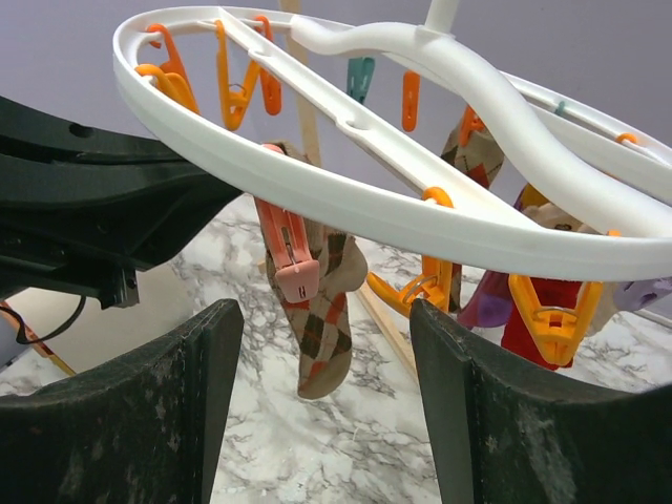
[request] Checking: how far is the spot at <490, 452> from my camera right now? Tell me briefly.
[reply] The camera is 2.8 in from the spot at <490, 452>.
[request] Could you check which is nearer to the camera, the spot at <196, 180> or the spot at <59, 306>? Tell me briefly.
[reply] Should be the spot at <196, 180>.
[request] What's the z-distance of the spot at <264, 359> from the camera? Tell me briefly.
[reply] About 25.3 in.
